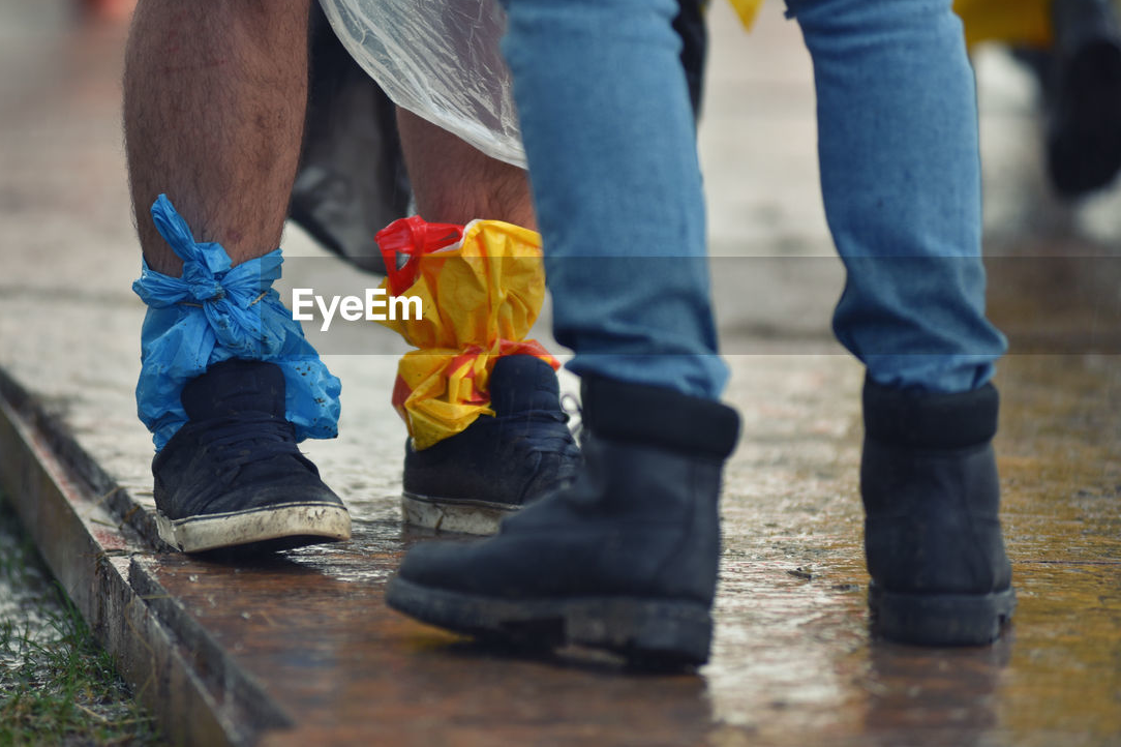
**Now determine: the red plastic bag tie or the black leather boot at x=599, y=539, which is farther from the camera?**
the red plastic bag tie

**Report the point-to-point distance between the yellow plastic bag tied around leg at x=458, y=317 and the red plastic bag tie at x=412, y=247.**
~0.07 m

